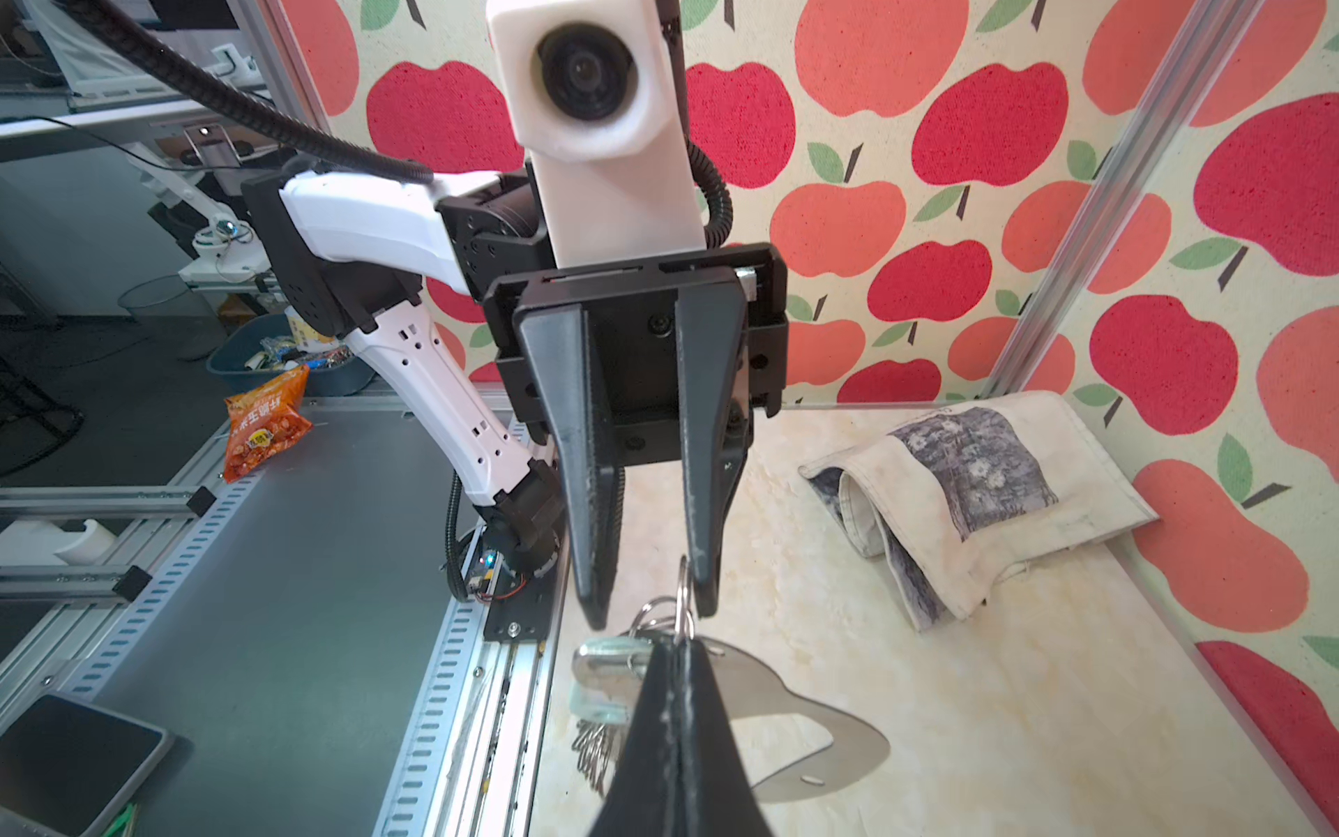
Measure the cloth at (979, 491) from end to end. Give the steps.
True span ~ 34.8 cm
Opposite edges: (860, 554), (1090, 434)
Apparent span = sqrt((1090 - 860)**2 + (554 - 434)**2) = 259 px
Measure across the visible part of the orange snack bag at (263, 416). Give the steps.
True span ~ 10.3 cm
Opposite edges: (251, 390), (279, 451)
Apparent span = sqrt((279 - 251)**2 + (451 - 390)**2) = 67 px
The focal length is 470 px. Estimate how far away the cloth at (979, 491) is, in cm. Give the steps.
Distance from the camera = focal length * true span / apparent span = 470 * 34.8 / 259 = 63.2 cm
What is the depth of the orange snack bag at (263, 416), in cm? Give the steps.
Distance from the camera = focal length * true span / apparent span = 470 * 10.3 / 67 = 72.3 cm
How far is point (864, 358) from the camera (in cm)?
80.5
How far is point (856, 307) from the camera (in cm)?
74.0
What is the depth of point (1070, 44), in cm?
52.3
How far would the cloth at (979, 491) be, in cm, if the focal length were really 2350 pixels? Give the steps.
Distance from the camera = focal length * true span / apparent span = 2350 * 34.8 / 259 = 315.8 cm
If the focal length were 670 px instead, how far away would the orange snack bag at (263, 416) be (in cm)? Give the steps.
Distance from the camera = focal length * true span / apparent span = 670 * 10.3 / 67 = 103.0 cm
